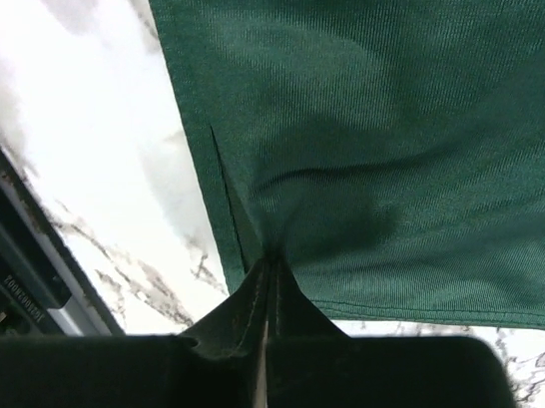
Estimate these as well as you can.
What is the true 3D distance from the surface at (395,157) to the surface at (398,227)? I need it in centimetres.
2.7cm
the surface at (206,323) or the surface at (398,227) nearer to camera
The surface at (206,323)
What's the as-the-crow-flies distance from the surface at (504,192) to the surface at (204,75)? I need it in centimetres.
9.7cm
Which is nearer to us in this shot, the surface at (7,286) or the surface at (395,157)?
The surface at (395,157)
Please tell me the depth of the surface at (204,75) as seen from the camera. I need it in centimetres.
11.4cm
